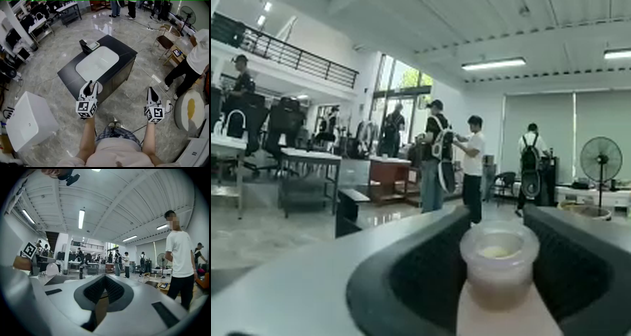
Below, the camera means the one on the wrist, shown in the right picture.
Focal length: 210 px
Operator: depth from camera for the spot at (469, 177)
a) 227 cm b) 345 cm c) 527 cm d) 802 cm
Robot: b
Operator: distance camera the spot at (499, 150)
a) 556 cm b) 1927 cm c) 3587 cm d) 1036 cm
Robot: a
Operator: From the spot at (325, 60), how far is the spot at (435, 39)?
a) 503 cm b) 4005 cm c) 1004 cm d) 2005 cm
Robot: a
